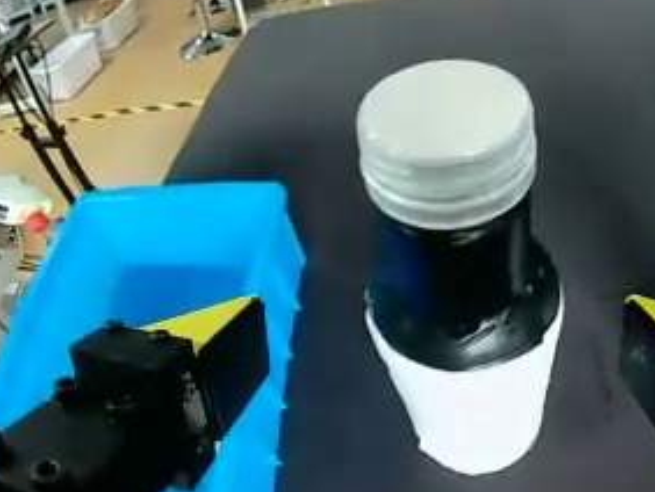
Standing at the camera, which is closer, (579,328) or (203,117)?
(579,328)

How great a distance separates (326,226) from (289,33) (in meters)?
0.35

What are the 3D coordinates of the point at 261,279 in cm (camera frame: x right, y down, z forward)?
(-3.5, 1.8, 25.7)

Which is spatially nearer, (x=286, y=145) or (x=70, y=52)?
(x=286, y=145)

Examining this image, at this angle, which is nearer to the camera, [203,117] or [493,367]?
[493,367]

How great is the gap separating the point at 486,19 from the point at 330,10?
21.8cm

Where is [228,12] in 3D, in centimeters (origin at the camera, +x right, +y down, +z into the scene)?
(-64.1, -130.4, 262.1)

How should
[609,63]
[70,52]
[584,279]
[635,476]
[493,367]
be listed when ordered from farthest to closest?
[70,52] → [609,63] → [584,279] → [635,476] → [493,367]

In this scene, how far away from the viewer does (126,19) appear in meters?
2.74

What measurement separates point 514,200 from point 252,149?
0.37 meters

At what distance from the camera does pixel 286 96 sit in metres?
0.49

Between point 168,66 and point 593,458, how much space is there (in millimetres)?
2543

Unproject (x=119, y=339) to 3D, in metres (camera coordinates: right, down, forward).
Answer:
(-0.040, 0.019, 0.087)

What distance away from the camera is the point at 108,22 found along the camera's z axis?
2.59 m

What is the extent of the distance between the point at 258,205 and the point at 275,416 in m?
0.12

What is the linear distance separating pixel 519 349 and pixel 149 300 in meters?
0.29

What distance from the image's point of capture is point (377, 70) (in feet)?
1.60

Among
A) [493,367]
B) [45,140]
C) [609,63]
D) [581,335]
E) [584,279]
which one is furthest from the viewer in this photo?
[45,140]

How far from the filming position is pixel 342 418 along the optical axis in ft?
0.87

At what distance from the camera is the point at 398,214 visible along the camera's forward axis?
0.11 meters

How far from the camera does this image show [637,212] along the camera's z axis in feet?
0.97

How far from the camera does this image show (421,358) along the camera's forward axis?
0.14 m

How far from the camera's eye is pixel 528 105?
0.301 ft
